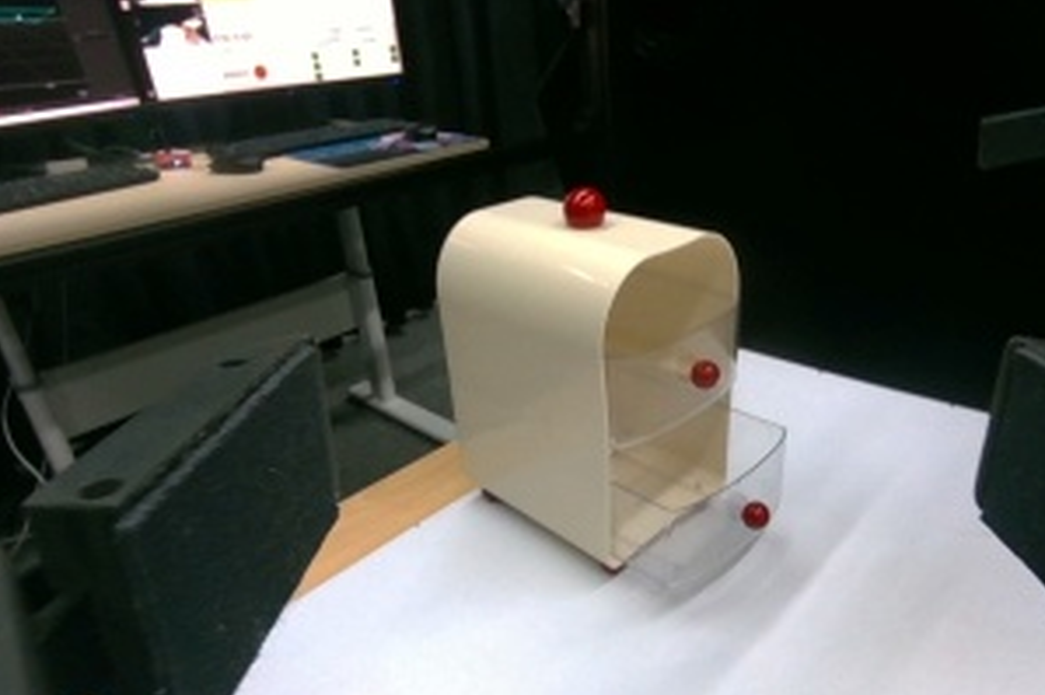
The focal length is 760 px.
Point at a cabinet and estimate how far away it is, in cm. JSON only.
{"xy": [592, 368], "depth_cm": 42.7}
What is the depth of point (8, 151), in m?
1.47
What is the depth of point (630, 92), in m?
1.46
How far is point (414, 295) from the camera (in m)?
2.73
